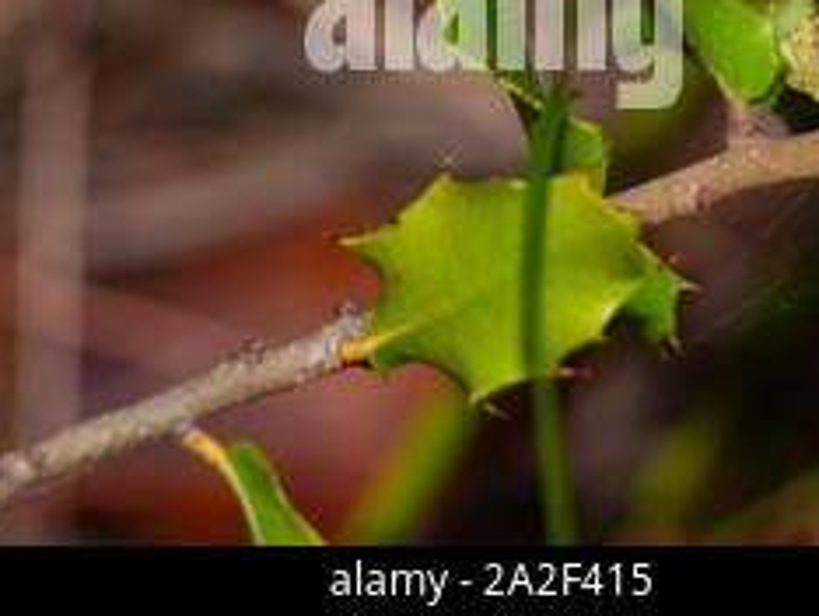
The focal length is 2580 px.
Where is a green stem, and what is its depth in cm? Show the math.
Location: (533, 323)
Edge pixels: (551, 544), (554, 85)
Size in the image = √((554 − 551)² + (544 − 85)²) = 459 px
Real size ≈ 2.7 cm
Distance = focal length × real size / size in the image = 2580 × 2.7 / 459 = 15.2 cm
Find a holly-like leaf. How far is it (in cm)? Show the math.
Location: (484, 281)
Edge pixels: (379, 292), (666, 267)
Size in the image = √((666 − 379)² + (292 − 267)²) = 288 px
Real size ≈ 1.7 cm
Distance = focal length × real size / size in the image = 2580 × 1.7 / 288 = 15.2 cm
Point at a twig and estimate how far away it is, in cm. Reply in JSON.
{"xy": [334, 341], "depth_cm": 15.5}
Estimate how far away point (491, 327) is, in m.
0.151
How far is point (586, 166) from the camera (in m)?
0.152
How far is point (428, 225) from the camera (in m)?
0.152
